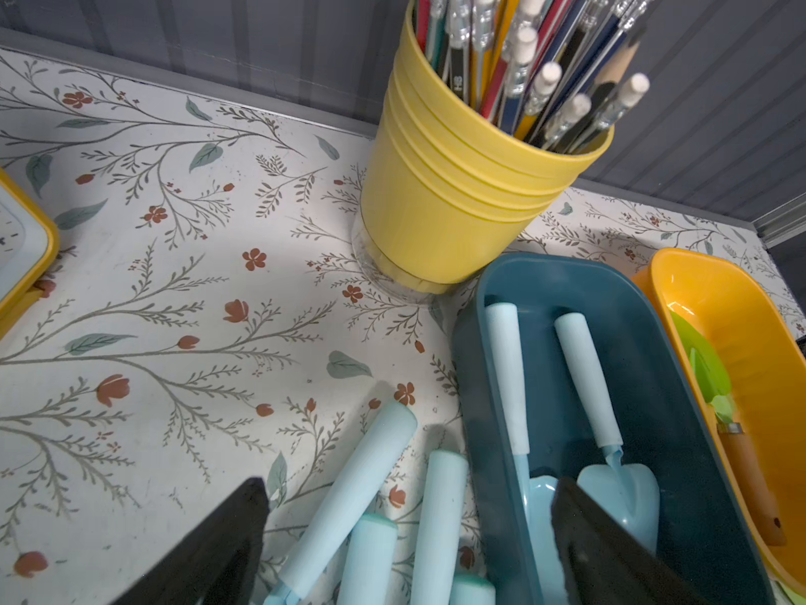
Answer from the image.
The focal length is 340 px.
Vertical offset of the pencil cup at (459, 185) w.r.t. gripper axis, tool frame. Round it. Approximately 6 centimeters up.
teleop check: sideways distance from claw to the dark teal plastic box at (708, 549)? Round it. Estimate: 19 centimeters to the right.
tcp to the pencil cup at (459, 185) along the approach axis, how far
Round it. The pencil cup at (459, 185): 11 centimeters.
